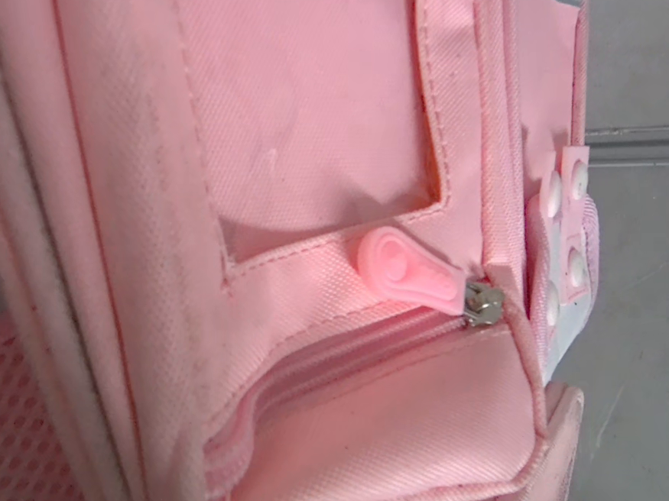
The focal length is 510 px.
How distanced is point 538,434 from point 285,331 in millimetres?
106

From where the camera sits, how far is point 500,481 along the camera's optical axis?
0.528 feet

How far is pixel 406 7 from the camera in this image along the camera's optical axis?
0.517ft

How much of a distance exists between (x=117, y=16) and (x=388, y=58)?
9.9cm

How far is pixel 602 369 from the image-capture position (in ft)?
2.55

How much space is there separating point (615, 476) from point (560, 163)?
2.044ft

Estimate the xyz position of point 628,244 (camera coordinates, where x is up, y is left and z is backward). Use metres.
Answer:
(0.003, -0.343, -0.788)

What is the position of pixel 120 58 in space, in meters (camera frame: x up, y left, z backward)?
(0.023, 0.026, -0.060)

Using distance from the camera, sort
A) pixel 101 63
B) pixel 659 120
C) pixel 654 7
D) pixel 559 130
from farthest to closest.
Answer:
pixel 659 120 → pixel 654 7 → pixel 559 130 → pixel 101 63

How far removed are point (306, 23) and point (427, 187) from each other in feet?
0.21

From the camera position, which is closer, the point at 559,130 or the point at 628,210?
the point at 559,130

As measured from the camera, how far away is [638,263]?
0.78 metres

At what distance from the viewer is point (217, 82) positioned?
0.09 m

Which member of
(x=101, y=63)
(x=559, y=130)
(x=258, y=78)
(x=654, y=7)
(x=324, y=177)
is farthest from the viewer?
(x=654, y=7)

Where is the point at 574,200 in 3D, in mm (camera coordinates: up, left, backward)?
(20, -98, -270)

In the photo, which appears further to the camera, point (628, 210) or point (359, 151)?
point (628, 210)

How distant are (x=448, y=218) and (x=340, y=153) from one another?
4.9cm

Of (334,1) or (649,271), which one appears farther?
(649,271)

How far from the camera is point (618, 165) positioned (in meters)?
0.80

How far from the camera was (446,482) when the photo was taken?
0.14 m

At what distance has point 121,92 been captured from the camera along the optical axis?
0.198ft

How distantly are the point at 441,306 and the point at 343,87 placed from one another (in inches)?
2.33

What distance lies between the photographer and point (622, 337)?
77.6cm
